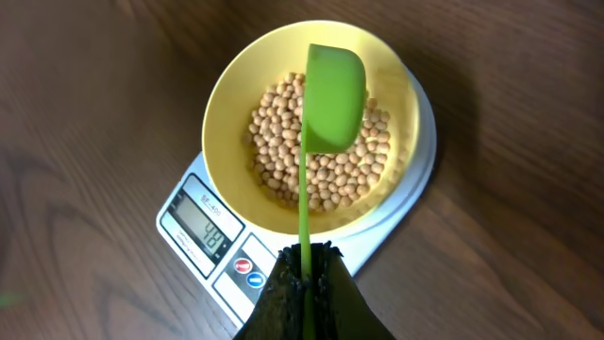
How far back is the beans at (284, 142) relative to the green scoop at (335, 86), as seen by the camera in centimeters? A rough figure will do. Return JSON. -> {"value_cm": 8}
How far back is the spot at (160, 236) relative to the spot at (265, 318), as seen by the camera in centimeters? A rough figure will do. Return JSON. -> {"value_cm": 21}
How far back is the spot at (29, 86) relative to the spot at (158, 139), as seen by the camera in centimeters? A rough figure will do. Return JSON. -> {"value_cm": 8}
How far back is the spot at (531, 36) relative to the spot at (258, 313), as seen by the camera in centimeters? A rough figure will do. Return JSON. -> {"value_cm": 15}
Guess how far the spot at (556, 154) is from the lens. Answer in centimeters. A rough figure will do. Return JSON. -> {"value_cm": 20}
